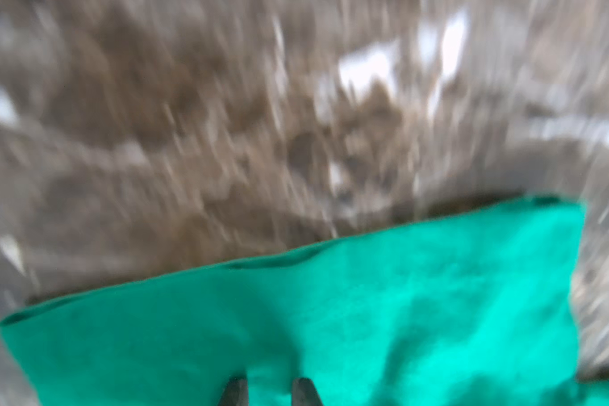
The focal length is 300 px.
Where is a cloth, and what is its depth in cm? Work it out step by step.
Pixel: (421, 319)
Edge pixels: (6, 344), (577, 344)
Apparent span = 577 - 6 = 571 px
True span ≈ 19.7 cm
Distance from the camera = focal length × true span / apparent span = 300 × 19.7 / 571 = 10.4 cm
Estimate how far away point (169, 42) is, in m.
0.075
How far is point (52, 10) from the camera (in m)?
0.069
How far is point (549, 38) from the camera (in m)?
0.094
